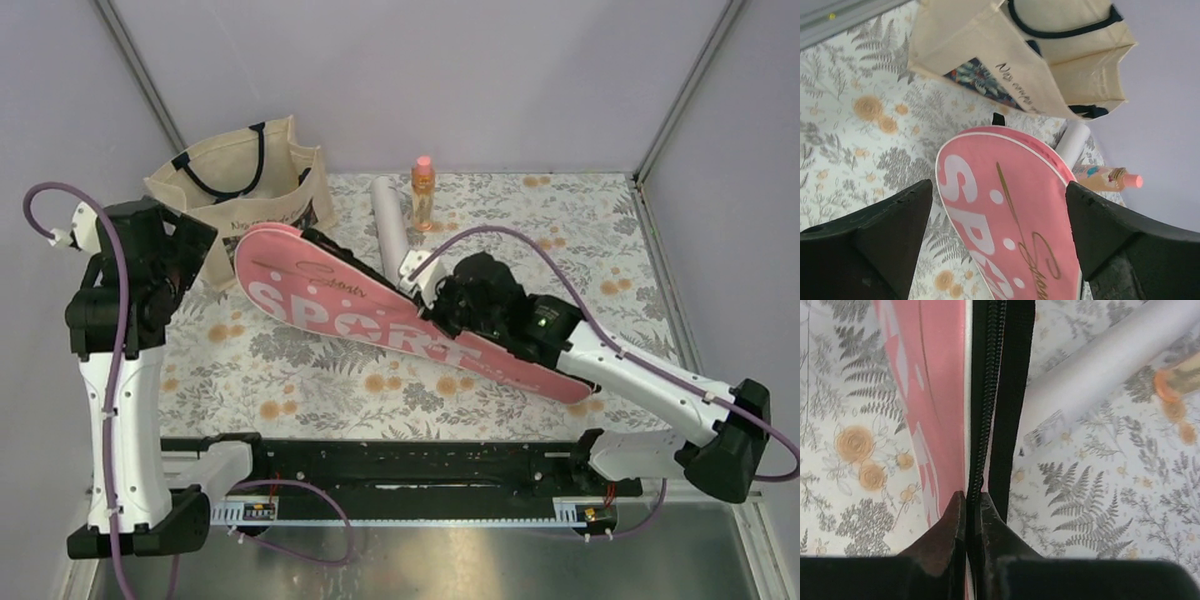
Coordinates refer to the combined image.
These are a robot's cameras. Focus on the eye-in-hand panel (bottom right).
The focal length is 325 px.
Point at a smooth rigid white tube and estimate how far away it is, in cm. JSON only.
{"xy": [1119, 356], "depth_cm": 37.0}
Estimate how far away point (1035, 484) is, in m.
0.393
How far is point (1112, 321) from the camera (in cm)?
45.0
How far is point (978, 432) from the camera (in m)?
0.128
